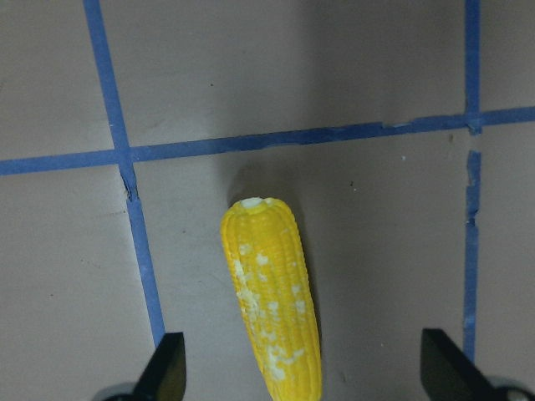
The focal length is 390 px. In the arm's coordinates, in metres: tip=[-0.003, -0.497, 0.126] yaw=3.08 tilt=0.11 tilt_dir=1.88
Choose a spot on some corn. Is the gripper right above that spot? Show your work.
Corn: at (272, 300)
Going straight down, the gripper lands at: (286, 270)
Error right in the picture ≈ -0.009 m
Error up in the picture ≈ -0.019 m
Picture right, in the arm's axes = (cos(yaw), sin(yaw)) = (cos(3.08), sin(3.08)) = (-0.998, 0.062)
Picture up, in the arm's axes = (-sin(yaw), cos(yaw)) = (-0.062, -0.998)
Move = error right × picture right + error up × picture up = -0.009 × (-0.998, 0.062) + (-0.019) × (-0.062, -0.998) = (0.010, 0.018) m
Goal = tip + move = (-0.003, -0.497) + (0.010, 0.018) = (0.007, -0.479) m
Length of the move = √(0.010² + 0.018²) = 0.021 m
Lined up (within 0.02 m)? 0.021 ≥ 0.02, so no
